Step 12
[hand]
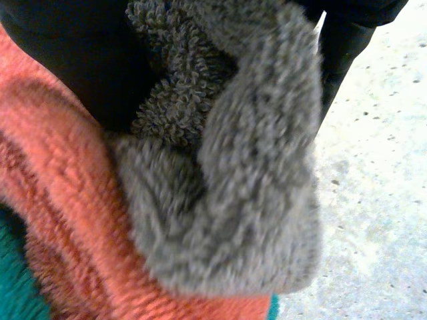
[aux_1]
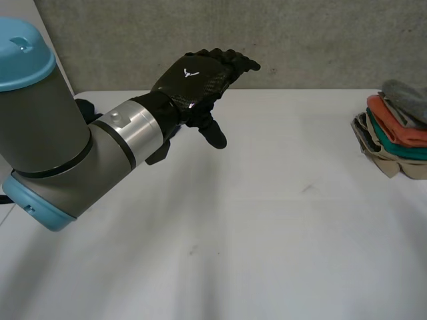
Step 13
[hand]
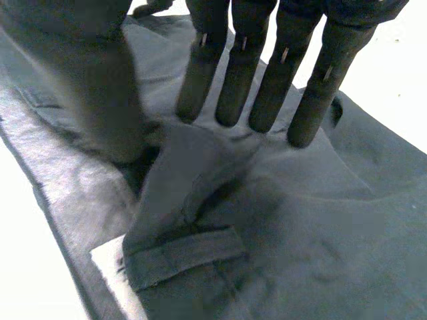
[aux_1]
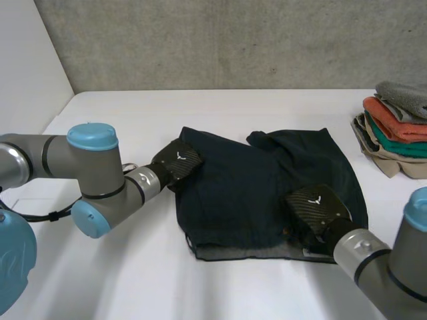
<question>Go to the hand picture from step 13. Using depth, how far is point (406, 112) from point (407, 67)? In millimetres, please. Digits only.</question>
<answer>98</answer>
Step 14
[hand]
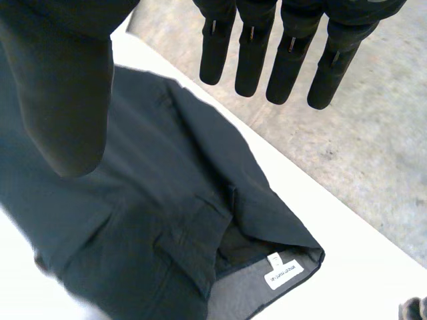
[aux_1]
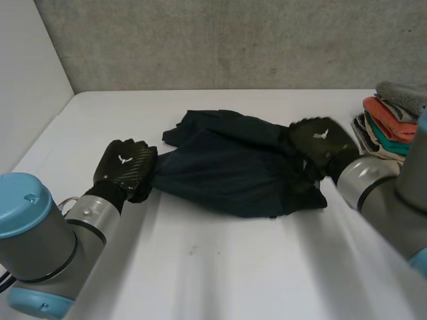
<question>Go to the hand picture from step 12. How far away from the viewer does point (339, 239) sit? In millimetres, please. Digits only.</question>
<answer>468</answer>
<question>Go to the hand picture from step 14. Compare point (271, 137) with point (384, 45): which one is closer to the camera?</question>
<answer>point (384, 45)</answer>
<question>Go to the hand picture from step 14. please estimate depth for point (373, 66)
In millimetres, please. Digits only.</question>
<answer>557</answer>
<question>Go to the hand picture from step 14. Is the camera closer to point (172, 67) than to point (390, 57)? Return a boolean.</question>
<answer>False</answer>
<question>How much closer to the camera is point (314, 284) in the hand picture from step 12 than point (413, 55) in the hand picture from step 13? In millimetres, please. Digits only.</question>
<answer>89</answer>
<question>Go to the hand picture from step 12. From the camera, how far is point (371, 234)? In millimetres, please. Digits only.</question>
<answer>461</answer>
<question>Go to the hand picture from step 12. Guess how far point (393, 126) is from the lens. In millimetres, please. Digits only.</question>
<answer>480</answer>
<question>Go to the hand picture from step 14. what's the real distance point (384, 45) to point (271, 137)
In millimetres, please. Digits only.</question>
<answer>315</answer>
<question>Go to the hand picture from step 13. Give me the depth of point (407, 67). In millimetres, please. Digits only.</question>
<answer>563</answer>
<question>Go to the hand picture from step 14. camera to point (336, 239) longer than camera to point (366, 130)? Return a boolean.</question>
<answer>False</answer>
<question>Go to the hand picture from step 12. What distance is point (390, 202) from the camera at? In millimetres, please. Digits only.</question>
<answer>463</answer>
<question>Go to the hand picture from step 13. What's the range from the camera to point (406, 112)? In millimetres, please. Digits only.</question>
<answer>581</answer>
